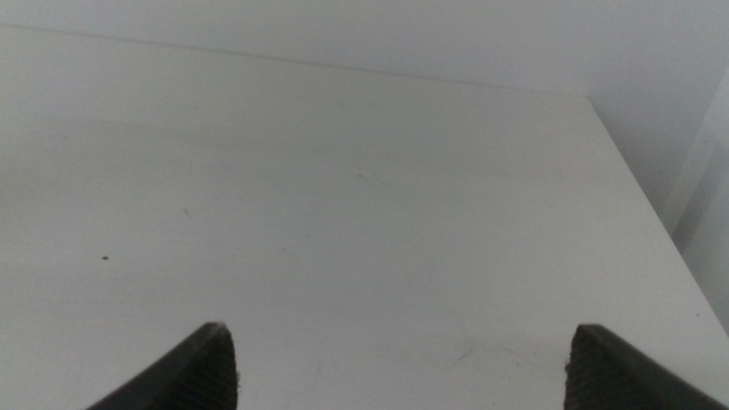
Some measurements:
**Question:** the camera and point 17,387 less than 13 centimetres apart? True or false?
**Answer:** False.

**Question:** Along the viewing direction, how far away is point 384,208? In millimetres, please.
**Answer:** 409 millimetres.

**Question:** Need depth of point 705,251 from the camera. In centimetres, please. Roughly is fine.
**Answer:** 61 centimetres.

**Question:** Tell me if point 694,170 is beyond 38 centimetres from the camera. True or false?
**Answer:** True.

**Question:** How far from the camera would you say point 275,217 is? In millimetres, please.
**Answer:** 387 millimetres.

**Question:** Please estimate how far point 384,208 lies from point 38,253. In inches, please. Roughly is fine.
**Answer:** 9 inches.

